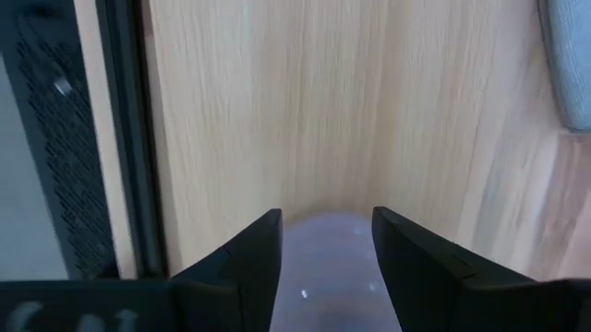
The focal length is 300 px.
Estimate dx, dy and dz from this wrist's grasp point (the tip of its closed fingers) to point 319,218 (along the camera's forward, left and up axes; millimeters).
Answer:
(111, -6, -17)

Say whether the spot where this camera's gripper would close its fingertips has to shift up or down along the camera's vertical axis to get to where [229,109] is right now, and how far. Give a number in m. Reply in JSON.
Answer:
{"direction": "up", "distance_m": 0.058}

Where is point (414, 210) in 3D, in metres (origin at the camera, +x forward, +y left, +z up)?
(0.216, -0.084, -0.031)

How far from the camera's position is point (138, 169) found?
23.2cm

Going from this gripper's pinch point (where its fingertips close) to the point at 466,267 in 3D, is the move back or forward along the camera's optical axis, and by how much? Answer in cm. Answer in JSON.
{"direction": "back", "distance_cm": 4.8}

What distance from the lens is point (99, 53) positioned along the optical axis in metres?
0.211

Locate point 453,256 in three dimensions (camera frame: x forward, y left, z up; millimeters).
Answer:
(68, -36, -20)

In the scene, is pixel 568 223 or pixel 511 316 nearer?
pixel 511 316

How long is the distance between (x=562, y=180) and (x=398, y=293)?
25.7 cm

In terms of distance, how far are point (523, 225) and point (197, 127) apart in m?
0.288

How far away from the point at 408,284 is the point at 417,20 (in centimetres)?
16.2

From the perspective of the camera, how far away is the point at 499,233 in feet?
0.878

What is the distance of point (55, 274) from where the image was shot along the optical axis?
1.342 metres

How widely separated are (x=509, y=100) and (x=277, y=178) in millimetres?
191

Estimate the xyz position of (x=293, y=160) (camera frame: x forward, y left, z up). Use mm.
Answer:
(207, 3, 5)

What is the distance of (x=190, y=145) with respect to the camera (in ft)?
0.675

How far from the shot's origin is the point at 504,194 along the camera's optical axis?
256 mm

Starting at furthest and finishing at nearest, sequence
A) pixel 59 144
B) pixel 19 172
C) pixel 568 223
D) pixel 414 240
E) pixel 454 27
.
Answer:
pixel 19 172 → pixel 59 144 → pixel 568 223 → pixel 454 27 → pixel 414 240

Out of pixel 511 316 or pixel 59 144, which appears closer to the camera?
pixel 511 316

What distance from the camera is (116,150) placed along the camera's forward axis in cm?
23.3

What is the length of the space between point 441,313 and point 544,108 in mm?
243

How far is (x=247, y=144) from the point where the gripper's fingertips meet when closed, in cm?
11.1

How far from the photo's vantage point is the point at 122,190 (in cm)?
24.4

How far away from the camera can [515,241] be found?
270 millimetres

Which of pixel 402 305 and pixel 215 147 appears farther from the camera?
pixel 215 147

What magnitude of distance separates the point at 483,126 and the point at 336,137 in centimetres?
12.9

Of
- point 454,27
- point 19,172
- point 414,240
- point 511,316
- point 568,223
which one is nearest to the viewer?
point 511,316
